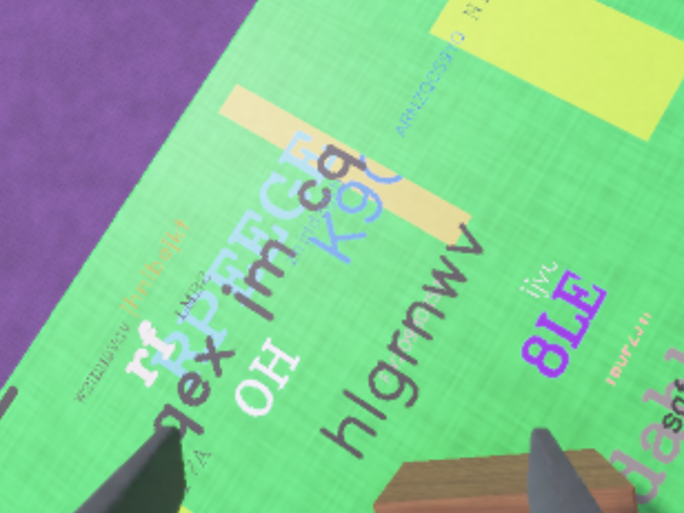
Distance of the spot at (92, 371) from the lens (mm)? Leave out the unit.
253
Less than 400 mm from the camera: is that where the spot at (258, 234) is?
Yes
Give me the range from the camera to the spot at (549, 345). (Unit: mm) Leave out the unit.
220
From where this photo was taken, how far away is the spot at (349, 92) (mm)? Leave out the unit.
247
